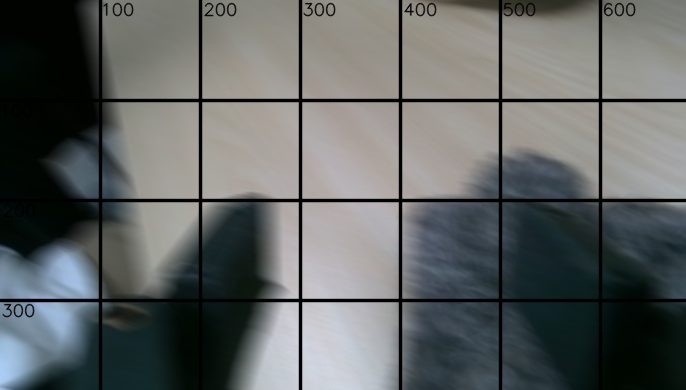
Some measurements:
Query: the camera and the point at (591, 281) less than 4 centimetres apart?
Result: No
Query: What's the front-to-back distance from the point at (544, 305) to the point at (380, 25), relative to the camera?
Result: 19.6 centimetres
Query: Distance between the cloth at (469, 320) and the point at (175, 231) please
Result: 16.5 centimetres
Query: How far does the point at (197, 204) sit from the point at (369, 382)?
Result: 13.9 centimetres
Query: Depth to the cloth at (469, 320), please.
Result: 13.4 centimetres
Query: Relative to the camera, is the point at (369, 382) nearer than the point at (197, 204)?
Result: Yes
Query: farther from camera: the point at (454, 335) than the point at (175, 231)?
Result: No
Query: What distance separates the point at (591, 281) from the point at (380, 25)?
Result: 24.1 centimetres
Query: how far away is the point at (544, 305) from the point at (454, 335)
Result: 5.7 centimetres
